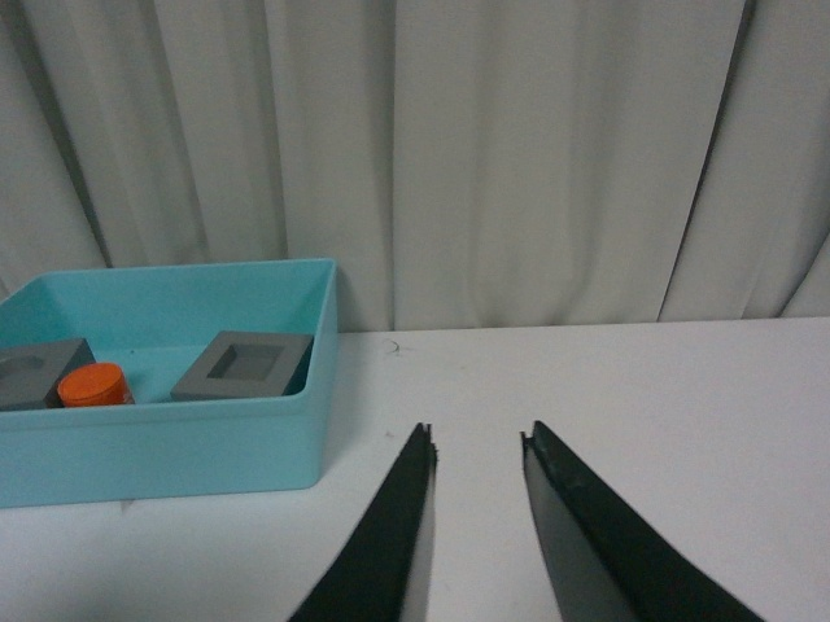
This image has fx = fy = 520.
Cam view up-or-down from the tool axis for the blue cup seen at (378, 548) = no blue cup in view
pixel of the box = (167, 449)
